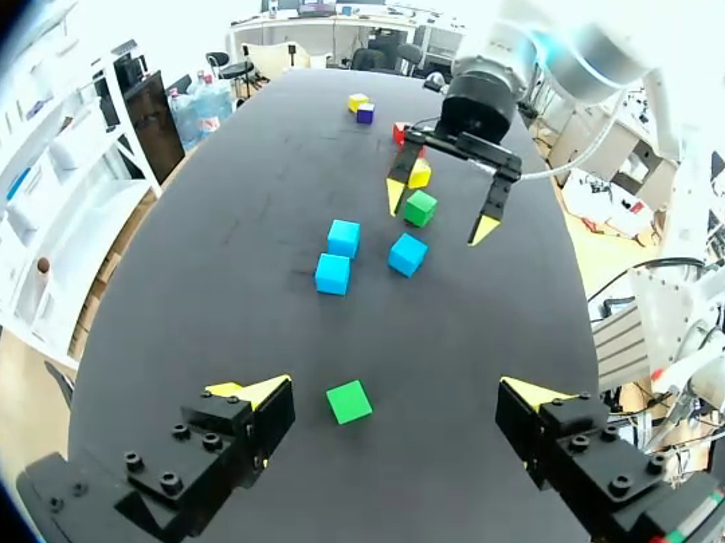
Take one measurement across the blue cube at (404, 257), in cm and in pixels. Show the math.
Actual size ≈ 4.2 cm
Opposite edges: (396, 270), (417, 239)
Size in the image = √((417 - 396)² + (270 - 239)²) = 37 px
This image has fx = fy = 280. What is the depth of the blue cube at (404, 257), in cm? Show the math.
Distance = focal length · actual size / size in the image = 280 · 4.2 / 37 = 31.8 cm
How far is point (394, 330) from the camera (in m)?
0.287
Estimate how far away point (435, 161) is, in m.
0.444
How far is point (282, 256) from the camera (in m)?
0.313
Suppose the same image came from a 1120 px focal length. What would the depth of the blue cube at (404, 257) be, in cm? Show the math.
Distance = focal length · actual size / size in the image = 1120 · 4.2 / 37 = 127.1 cm
